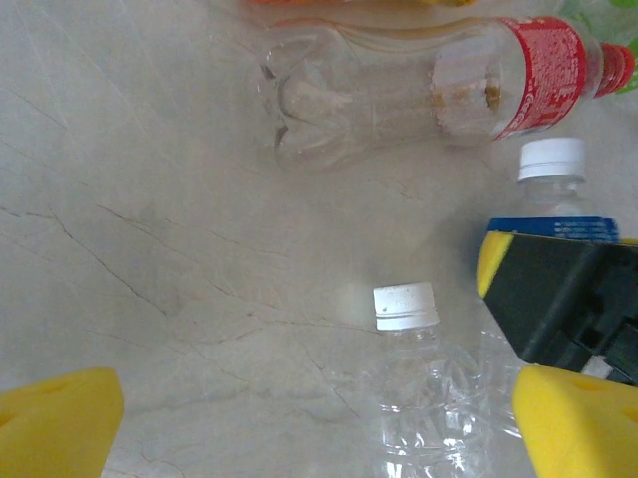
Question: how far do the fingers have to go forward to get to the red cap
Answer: 19.2cm

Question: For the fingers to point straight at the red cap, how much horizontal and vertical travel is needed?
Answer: 18.7cm to the right / 6.6cm up

